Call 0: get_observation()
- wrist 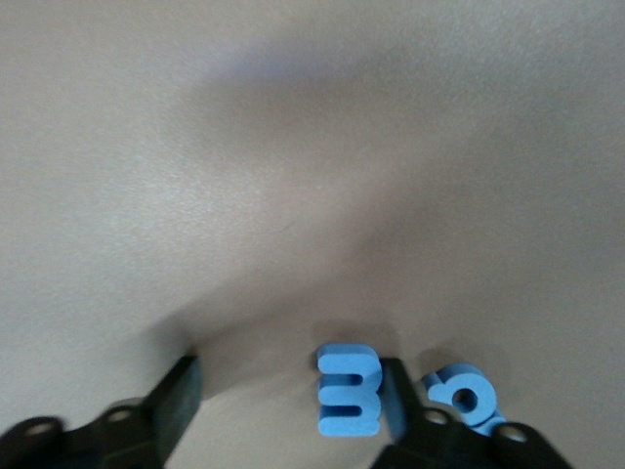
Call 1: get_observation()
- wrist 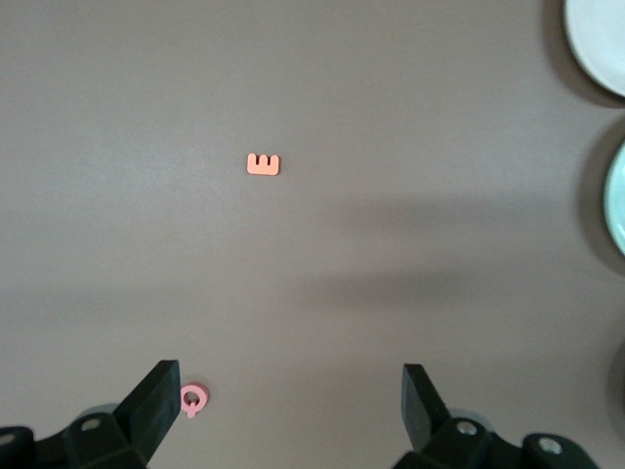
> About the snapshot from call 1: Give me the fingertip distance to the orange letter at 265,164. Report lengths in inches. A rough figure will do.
~11 inches.
